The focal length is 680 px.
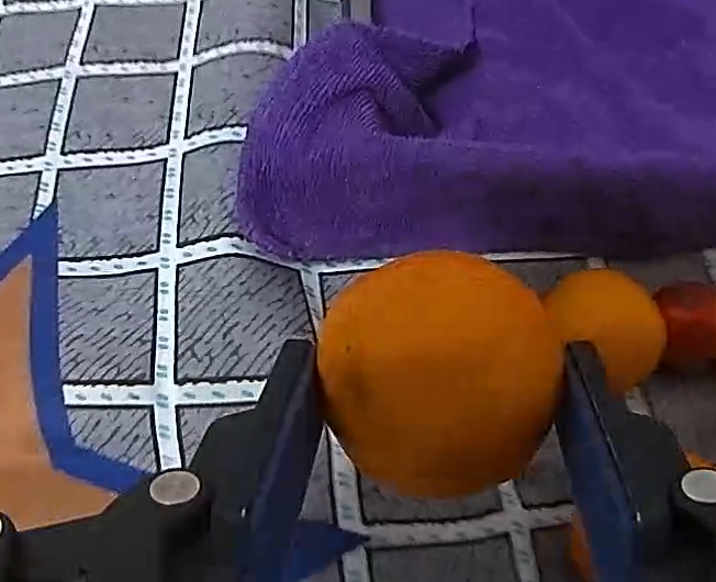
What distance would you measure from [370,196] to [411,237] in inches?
0.76

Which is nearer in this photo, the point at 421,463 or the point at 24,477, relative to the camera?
the point at 421,463

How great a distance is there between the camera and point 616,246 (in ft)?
0.624

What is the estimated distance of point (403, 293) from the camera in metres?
0.106

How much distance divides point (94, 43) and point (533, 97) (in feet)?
0.515

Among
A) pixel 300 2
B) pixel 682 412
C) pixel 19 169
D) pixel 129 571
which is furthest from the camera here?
pixel 300 2

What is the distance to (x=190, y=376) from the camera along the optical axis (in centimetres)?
16.4

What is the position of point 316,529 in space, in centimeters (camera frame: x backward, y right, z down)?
(-14.8, -1.0, 5.5)

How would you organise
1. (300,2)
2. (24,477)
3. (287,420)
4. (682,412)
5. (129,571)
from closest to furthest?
(129,571)
(287,420)
(24,477)
(682,412)
(300,2)

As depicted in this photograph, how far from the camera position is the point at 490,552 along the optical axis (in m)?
0.151

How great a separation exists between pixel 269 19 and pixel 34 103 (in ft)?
0.288

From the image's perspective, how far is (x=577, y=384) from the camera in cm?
9.9

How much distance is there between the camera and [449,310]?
0.103m

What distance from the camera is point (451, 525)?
0.504 ft

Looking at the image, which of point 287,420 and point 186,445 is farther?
point 186,445

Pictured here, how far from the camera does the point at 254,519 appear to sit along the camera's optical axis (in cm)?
7.5

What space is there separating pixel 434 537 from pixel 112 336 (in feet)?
0.306

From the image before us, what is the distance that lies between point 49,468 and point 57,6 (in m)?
0.174

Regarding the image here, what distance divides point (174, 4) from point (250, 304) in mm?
132

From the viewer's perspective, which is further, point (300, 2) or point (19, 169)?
point (300, 2)

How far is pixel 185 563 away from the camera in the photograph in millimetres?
72

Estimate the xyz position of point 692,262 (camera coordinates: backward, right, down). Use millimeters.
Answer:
(-195, 104, -6)

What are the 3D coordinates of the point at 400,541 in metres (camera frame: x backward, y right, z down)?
(-0.149, 0.008, 0.058)
